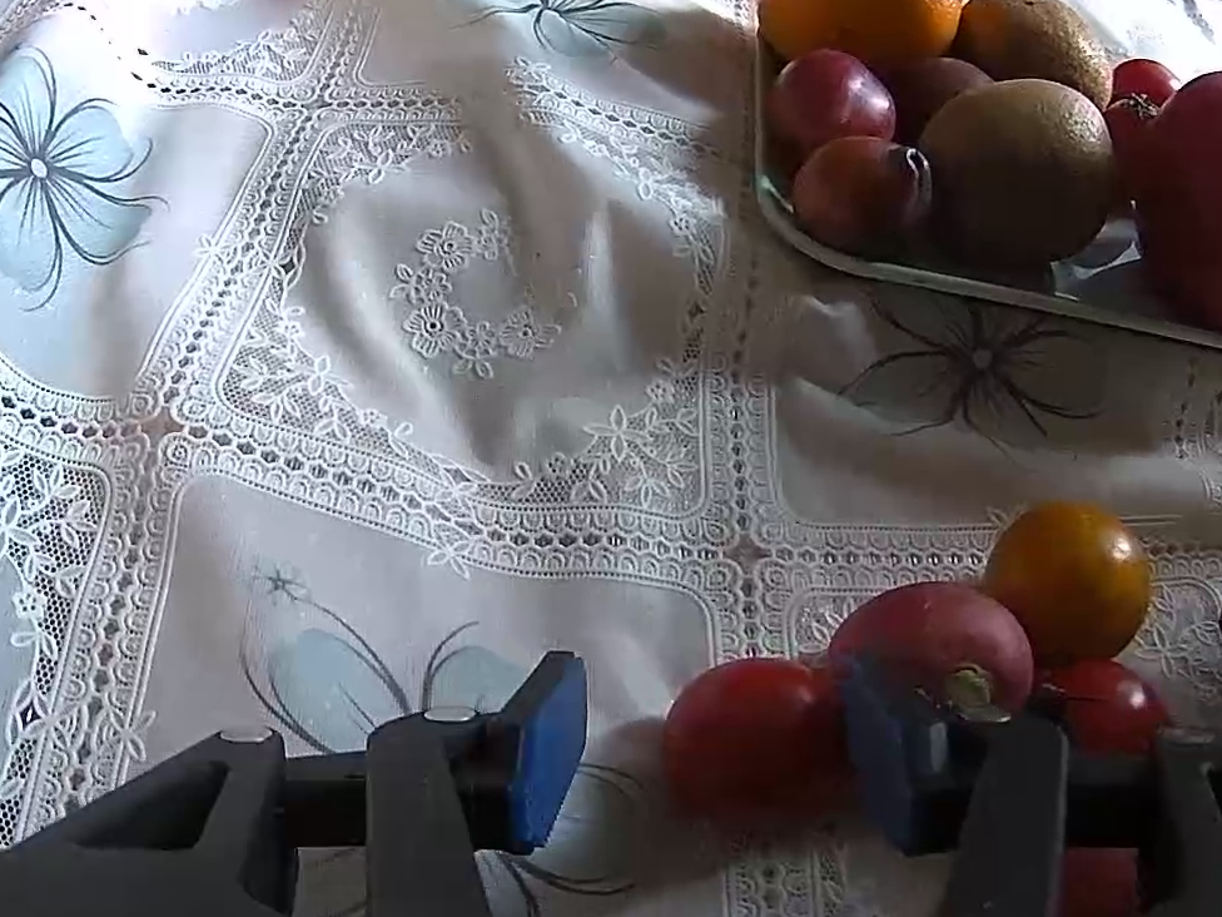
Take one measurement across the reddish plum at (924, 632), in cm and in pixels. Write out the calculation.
Real size ≈ 3.7 cm
Opposite edges: (852, 611), (1032, 665)
Size in the image = √((1032 - 852)² + (665 - 611)²) = 188 px
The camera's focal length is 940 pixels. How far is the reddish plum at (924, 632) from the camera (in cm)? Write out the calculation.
Depth = focal length × real size / size in the image = 940 × 3.7 / 188 = 18.5 cm
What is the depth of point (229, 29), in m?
0.255
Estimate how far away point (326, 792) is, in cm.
8.9
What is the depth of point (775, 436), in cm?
23.2
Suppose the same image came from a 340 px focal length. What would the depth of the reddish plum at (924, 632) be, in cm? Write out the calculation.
Depth = focal length × real size / size in the image = 340 × 3.7 / 188 = 6.7 cm
